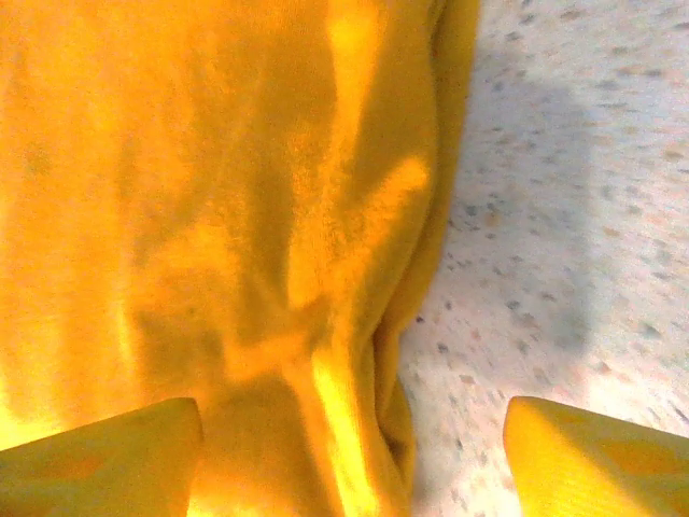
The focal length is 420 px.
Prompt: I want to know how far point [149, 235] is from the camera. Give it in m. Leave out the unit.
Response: 0.122

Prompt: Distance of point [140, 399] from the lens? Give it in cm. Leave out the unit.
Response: 11.6

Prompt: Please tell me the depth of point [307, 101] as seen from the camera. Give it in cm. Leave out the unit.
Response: 11.2

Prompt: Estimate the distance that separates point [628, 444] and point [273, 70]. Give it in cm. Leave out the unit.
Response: 11.5

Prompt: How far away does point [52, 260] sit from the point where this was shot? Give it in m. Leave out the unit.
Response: 0.127

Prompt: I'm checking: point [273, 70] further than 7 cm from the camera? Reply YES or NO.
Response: YES

